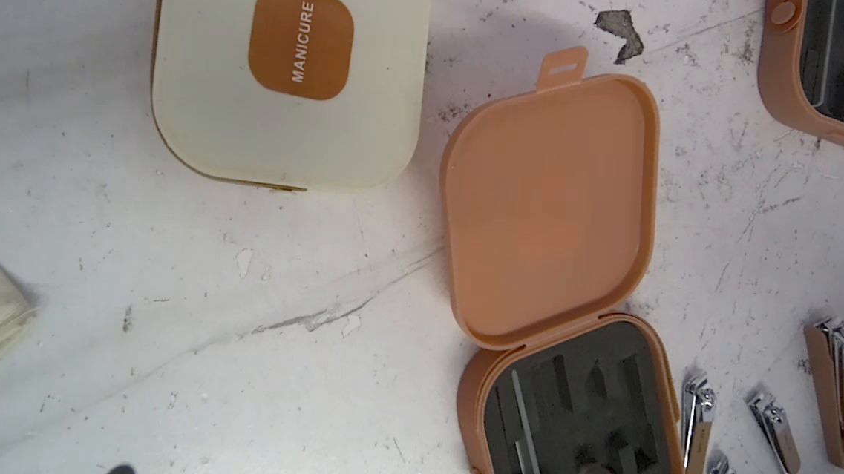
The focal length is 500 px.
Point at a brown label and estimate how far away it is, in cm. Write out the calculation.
Location: (303, 28)
Edges: (252, 35), (351, 49)
Span in the image = √((351 − 252)² + (49 − 35)²) = 100 px
Actual span ≈ 3.9 cm
Depth = focal length × actual span ÷ span in the image = 500 × 3.9 ÷ 100 = 19.5 cm
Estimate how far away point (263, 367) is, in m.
0.221
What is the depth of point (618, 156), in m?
0.235
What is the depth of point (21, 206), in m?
0.198
